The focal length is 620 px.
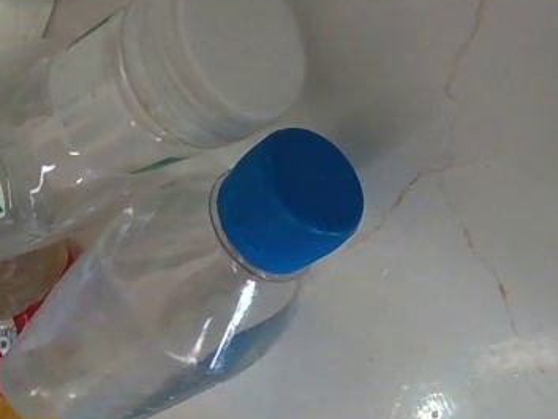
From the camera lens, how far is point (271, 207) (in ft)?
0.440

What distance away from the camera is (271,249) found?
137mm

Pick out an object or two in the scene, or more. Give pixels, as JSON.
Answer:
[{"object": "clear blue-capped plastic bottle", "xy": [180, 310]}]

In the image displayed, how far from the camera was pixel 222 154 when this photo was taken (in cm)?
19.2

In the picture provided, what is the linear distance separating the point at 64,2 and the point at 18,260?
9.4cm

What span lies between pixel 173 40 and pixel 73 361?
100mm

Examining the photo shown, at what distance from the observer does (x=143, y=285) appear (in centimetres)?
15.8

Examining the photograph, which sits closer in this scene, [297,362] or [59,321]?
[59,321]

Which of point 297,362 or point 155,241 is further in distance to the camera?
point 297,362

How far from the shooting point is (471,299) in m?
0.158

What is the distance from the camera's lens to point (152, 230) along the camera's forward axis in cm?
15.9

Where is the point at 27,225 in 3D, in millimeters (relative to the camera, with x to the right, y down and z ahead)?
(-72, 5, 177)

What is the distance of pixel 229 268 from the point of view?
14.8 centimetres

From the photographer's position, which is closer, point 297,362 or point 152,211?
point 152,211

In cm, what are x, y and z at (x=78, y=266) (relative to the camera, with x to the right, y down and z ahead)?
(-5.8, 1.7, 18.0)

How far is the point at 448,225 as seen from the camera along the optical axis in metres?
0.154

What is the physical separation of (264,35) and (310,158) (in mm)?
29

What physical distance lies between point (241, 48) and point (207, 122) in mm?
17
